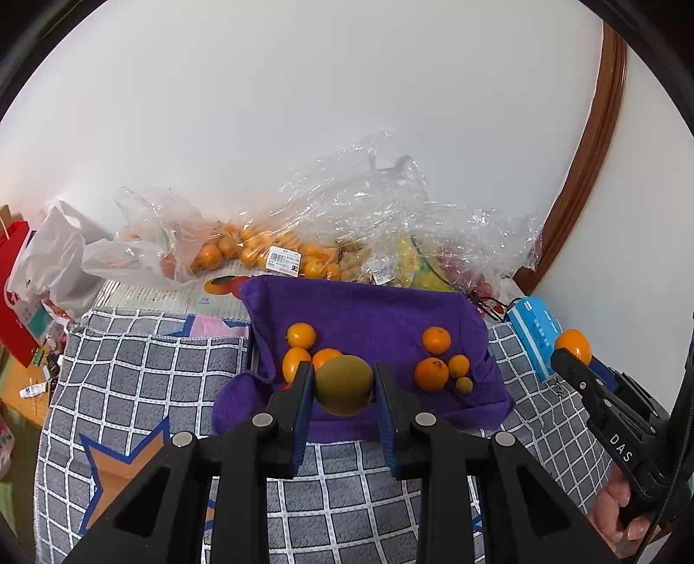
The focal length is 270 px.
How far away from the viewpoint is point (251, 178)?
397mm

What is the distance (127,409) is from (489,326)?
1.829 ft

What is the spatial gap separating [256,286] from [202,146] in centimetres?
26.0

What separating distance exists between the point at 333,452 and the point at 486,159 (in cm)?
55.3

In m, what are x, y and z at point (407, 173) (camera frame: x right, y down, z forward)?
(0.115, -0.225, 0.422)

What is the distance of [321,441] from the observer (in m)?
0.24

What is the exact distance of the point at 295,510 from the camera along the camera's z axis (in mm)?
191

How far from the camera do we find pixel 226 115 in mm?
311

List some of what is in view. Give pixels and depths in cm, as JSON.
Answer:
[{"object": "purple towel", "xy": [373, 312], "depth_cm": 39.6}, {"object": "smaller green-brown fruit", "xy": [344, 384], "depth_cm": 10.6}, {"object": "checked cover", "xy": [143, 368], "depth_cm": 24.7}]

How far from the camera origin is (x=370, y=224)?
42.2 cm

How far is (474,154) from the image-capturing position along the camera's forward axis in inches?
16.09

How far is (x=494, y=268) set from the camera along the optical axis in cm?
50.2

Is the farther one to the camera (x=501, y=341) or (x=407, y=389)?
(x=501, y=341)

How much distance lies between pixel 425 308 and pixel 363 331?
0.387 ft

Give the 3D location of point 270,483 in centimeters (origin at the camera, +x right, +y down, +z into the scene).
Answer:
(-6.8, 17.4, 20.6)

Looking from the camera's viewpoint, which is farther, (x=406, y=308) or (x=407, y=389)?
(x=406, y=308)

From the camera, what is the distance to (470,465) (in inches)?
2.40

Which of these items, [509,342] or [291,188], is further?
[509,342]
